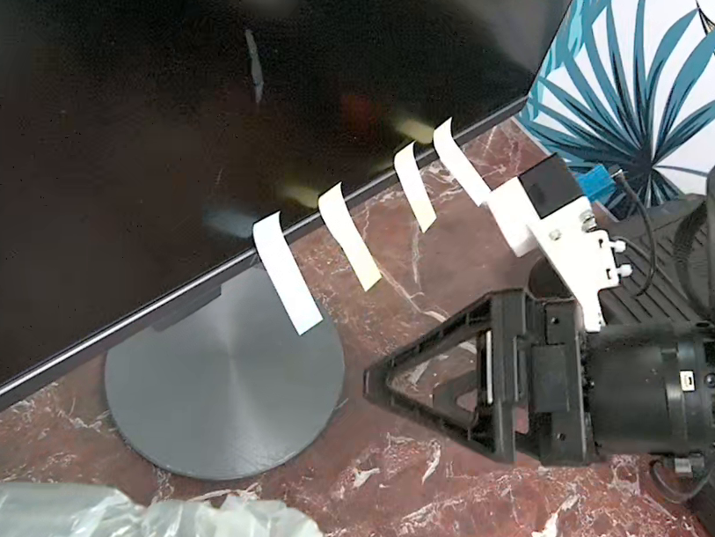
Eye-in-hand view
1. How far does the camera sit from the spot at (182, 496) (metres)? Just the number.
0.456
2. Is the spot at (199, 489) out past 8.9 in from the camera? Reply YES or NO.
YES
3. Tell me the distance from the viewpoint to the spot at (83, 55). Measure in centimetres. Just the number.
21.2
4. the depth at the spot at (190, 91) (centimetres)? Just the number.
25.7
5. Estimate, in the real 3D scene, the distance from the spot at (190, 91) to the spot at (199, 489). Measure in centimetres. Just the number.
31.0
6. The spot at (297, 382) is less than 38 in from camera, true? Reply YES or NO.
YES
